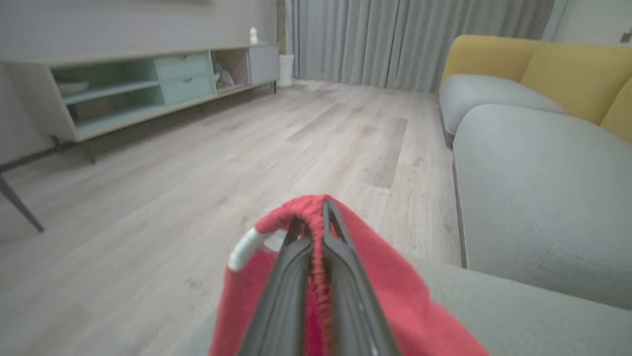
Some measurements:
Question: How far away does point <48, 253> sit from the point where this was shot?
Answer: 75.5cm or so.

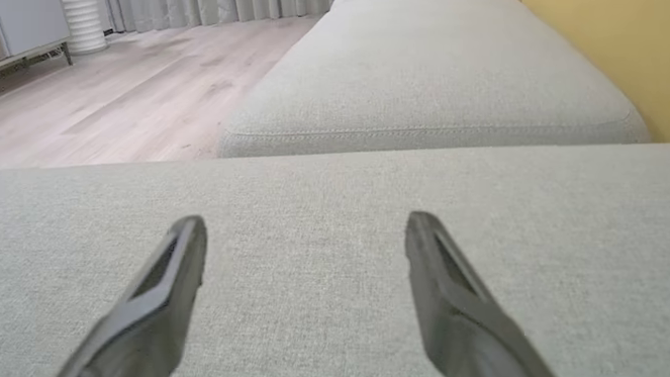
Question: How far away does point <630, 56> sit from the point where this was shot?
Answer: 75.1cm or so.

